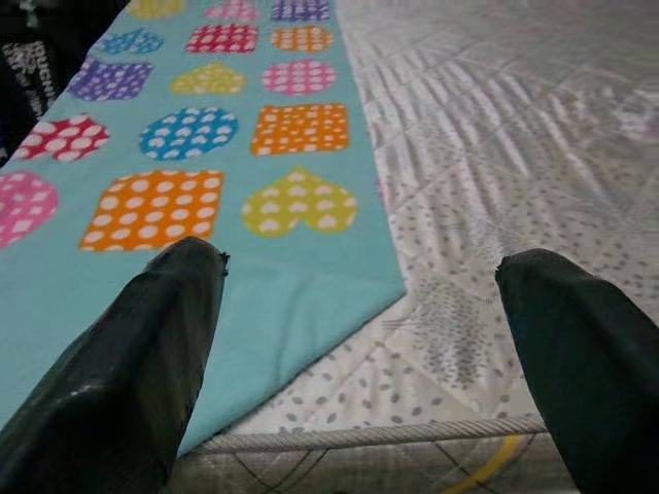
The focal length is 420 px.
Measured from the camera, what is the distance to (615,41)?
2.897 feet

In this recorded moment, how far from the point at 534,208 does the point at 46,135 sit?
67.6 centimetres

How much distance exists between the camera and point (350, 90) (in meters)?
0.72

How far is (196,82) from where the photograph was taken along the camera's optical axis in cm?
73.4

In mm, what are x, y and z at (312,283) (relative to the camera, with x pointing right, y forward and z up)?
(-16, 403, -38)

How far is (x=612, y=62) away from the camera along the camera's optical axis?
806 millimetres

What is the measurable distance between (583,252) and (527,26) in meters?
0.73

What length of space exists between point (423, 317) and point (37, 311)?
13.91 inches

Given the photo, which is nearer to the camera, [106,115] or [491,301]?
[491,301]

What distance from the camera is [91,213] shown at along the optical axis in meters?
0.49

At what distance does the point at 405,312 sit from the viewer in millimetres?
388

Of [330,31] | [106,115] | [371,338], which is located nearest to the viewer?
[371,338]

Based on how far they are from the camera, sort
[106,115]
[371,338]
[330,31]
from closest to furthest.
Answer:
[371,338], [106,115], [330,31]

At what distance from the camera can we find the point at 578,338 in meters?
0.07

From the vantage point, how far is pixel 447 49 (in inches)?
32.99

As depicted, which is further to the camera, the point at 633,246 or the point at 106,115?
the point at 106,115

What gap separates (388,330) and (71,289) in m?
0.30

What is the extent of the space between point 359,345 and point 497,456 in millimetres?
131

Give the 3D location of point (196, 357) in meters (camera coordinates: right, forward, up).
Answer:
(-0.026, 0.082, -0.022)

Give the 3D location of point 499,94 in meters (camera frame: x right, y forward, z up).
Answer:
(0.286, 0.702, 0.251)

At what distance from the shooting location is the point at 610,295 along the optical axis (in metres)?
0.07

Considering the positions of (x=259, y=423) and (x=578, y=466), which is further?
(x=259, y=423)

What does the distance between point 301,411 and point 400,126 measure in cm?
45.2
